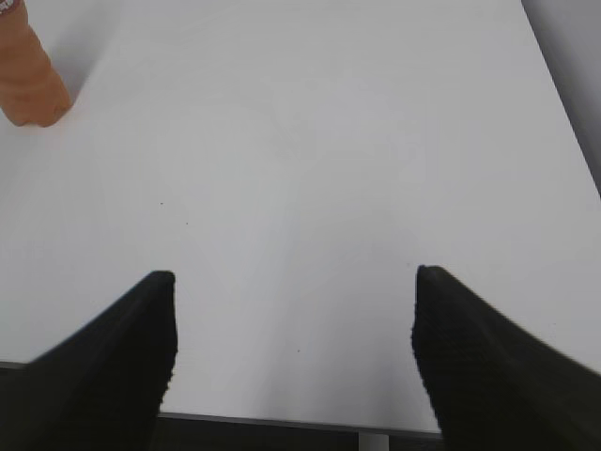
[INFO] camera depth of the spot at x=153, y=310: 101 mm
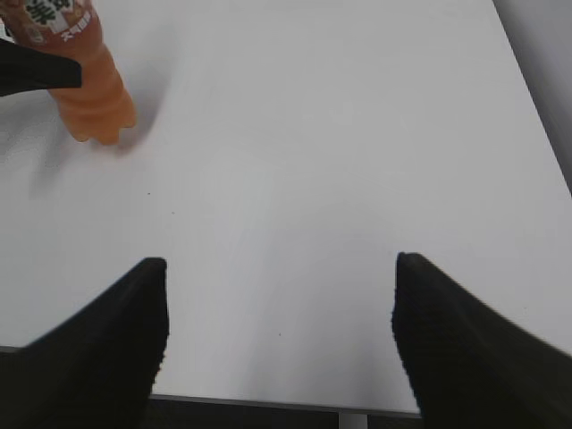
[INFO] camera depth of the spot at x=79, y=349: 76 mm
